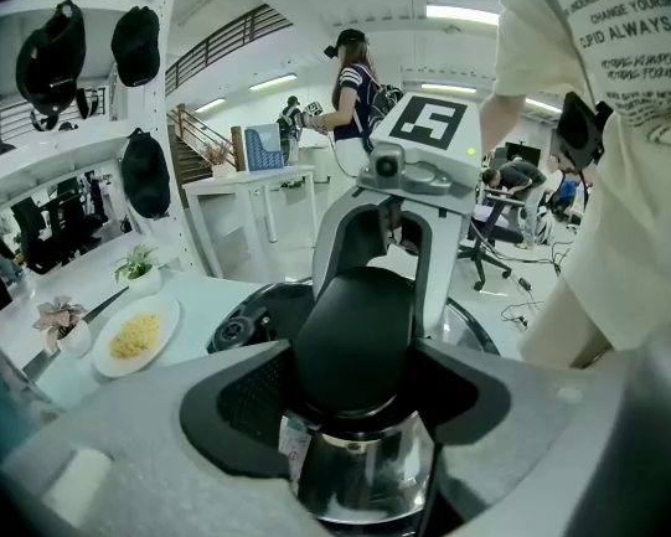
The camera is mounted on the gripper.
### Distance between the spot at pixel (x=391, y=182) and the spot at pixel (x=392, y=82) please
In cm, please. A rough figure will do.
464 centimeters

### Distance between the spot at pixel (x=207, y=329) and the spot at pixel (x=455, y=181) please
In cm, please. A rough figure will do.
32 centimeters

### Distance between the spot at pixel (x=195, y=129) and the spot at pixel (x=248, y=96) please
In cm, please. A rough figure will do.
155 centimeters

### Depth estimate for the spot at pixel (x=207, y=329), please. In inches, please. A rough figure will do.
9 inches

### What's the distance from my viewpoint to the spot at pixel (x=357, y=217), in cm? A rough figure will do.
15 centimeters

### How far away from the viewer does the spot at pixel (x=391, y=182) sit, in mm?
138 millimeters

